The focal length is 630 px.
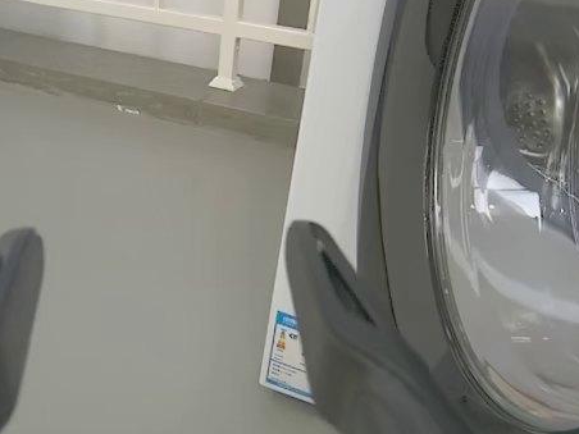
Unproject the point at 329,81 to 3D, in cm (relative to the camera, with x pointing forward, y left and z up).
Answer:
(55.8, -3.4, 11.8)

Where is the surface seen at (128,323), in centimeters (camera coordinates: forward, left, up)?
(83.4, 21.0, -13.9)

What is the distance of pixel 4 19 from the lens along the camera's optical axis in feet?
5.184

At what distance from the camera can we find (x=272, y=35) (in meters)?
1.258

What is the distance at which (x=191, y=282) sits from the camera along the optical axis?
0.933m

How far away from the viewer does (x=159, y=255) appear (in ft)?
3.211

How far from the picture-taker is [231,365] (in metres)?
0.803

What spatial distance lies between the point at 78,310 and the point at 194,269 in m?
0.186

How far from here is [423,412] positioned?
0.075 m

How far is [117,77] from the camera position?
141.0cm

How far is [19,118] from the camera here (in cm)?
133.8

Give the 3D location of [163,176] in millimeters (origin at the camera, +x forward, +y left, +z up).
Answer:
(1197, 240, 76)

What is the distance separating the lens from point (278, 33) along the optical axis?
1251mm
